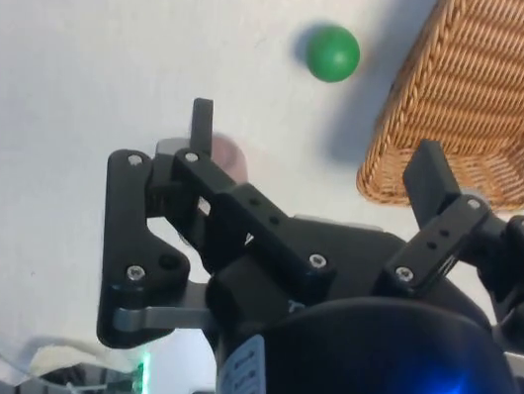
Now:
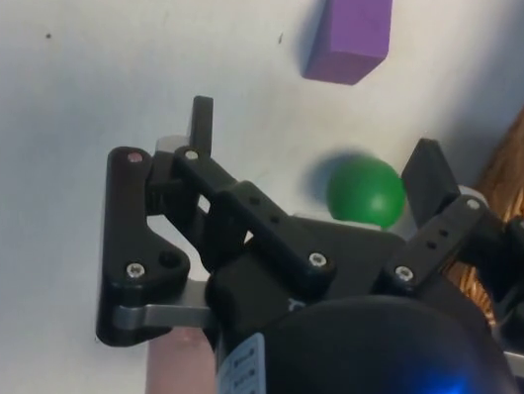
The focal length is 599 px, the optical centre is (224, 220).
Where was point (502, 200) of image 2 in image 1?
[421, 54]
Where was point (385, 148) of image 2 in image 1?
[347, 21]
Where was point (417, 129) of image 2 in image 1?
[370, 6]
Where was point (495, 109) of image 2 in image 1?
out of view
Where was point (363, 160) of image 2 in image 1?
[330, 28]
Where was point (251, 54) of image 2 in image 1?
out of view
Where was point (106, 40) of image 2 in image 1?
out of view
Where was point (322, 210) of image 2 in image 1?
[303, 69]
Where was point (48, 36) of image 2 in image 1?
out of view
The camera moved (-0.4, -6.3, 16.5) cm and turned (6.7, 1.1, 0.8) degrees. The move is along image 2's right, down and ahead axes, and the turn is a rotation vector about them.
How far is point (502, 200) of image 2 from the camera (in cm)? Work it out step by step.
Same point in image 1: (421, 54)
Lens distortion: small
With the camera's turn undone = (421, 54) rotated by (-6.7, -1.1, -0.8) degrees = (402, 126)
Disparity in x = 402 − 502 = -100 px
Pixels from centre = 402 − 224 = 178 px
Depth = (focal length × move right − pixels from centre × move ahead) / disparity = (599 × (-0.4) − 178 × 16.5) / (-100) = (-239.6 − 2937) / (-100) = -3176.6 / (-100) = 31.8 cm
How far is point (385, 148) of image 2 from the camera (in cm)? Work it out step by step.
Same point in image 1: (347, 21)
Lens distortion: small
With the camera's turn undone = (347, 21) rotated by (-6.7, -1.1, -0.8) degrees = (329, 95)
Disparity in x = 329 − 385 = -56 px
Pixels from centre = 329 − 224 = 105 px
Depth = (focal length × move right − pixels from centre × move ahead) / disparity = (599 × (-0.4) − 105 × 16.5) / (-56) = (-239.6 − 1732.5) / (-56) = -1972.1 / (-56) = 35.2 cm
